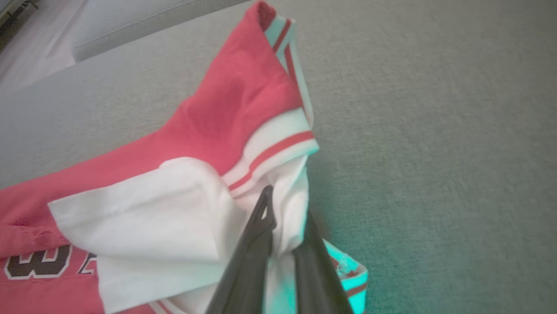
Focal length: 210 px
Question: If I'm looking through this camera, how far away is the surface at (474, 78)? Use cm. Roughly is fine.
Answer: around 16 centimeters

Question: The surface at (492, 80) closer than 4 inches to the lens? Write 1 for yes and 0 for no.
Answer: 0

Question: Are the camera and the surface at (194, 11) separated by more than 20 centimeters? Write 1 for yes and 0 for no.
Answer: 1

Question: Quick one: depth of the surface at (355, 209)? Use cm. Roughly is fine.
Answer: around 14 centimeters

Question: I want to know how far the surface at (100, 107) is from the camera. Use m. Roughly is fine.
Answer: around 0.23 meters

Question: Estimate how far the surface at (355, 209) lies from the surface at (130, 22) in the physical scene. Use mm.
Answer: around 588 millimeters

